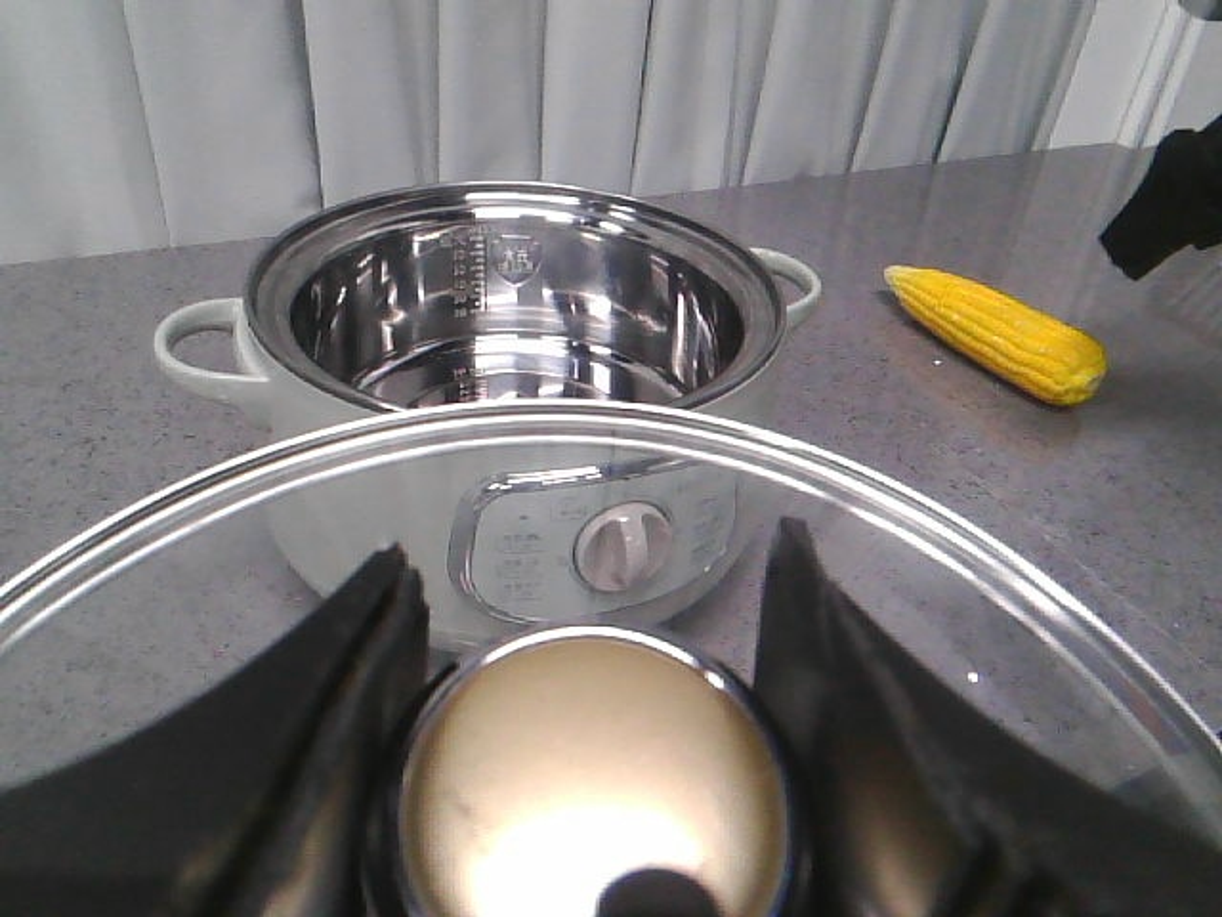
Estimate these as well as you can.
Which way, right or left, should the view swing so the shot moves off the round knob and onto the corn?
right
If the round knob is dragged toward the corn, which side of the round knob trails, left or right?
left
In top-left-origin pixel coordinates, is the y of the round knob minus the y of the corn negative or positive?
positive
If pixel size alone were used to judge real size, would that method underestimate or overestimate the round knob relative to the corn?
overestimate
